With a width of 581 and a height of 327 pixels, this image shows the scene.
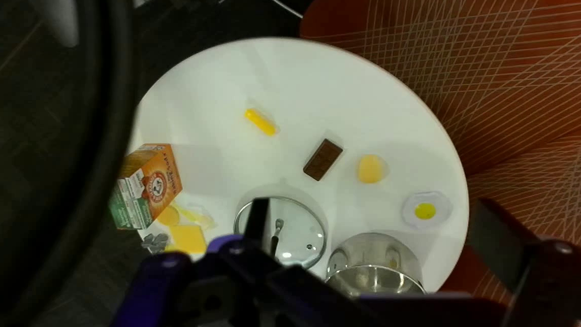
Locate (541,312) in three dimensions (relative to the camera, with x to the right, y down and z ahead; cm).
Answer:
(5.5, 3.2, 8.0)

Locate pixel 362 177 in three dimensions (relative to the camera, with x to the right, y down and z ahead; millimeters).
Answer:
(115, 23, 585)

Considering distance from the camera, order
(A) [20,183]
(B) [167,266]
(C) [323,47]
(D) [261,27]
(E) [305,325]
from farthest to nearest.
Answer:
(A) [20,183] → (D) [261,27] → (C) [323,47] → (B) [167,266] → (E) [305,325]

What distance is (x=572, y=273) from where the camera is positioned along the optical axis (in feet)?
0.32

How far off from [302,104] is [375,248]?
253 millimetres

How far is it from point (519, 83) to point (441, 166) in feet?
1.09

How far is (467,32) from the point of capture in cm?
73.0

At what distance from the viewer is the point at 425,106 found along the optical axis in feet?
1.72

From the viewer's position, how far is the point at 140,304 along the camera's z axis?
9.0 centimetres

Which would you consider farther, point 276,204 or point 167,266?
point 276,204

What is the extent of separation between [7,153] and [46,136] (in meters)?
0.24

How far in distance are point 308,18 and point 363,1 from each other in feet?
0.45

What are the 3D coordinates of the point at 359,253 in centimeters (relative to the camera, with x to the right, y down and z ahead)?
(10.6, 13.9, 57.0)

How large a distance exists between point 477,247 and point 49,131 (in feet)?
5.96

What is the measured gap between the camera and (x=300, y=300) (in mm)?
84

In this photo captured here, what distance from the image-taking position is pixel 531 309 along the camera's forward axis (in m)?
0.08

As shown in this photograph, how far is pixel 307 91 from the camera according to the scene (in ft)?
1.78

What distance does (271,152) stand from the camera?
0.60m

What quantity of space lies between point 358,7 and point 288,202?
44.0 centimetres

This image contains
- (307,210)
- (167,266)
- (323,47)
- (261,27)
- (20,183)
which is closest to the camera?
(167,266)

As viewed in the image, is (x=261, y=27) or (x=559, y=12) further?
(x=261, y=27)

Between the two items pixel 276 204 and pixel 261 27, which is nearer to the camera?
pixel 276 204

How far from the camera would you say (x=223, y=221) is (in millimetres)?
682
